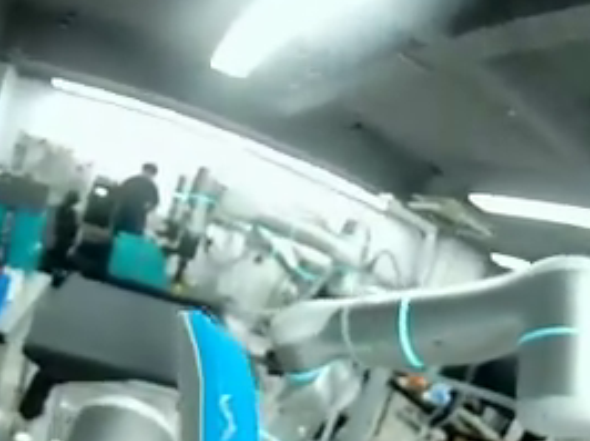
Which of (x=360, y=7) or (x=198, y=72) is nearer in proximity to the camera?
(x=360, y=7)

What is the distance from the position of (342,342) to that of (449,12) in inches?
107.14

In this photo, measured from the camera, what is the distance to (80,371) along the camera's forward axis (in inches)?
46.55

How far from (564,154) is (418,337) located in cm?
349.7

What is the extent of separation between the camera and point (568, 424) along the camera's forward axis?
38.1 centimetres

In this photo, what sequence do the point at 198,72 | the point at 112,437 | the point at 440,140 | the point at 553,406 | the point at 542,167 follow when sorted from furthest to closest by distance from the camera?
1. the point at 198,72
2. the point at 440,140
3. the point at 542,167
4. the point at 553,406
5. the point at 112,437

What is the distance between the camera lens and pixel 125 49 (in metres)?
4.820

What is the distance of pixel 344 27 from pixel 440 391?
2.581 m

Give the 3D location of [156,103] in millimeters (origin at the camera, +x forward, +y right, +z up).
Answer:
(4904, -1439, 1346)

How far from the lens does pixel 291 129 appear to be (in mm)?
5209

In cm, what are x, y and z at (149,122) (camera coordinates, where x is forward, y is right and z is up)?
(494.3, -152.8, 113.1)

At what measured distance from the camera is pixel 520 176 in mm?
4415

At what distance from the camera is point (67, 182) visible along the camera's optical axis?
437.4cm

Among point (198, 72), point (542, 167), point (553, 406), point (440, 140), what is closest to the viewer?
point (553, 406)

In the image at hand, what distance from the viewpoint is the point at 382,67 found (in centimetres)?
358.5

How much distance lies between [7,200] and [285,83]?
3.313 meters

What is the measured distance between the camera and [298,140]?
17.124 ft

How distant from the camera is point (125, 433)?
0.355 metres

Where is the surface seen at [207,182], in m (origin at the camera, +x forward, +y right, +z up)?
(1.654, -0.304, 0.139)

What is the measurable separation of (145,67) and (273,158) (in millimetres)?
1771

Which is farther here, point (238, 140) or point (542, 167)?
point (238, 140)

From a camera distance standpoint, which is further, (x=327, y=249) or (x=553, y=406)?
(x=327, y=249)

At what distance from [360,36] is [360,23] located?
7.26 inches
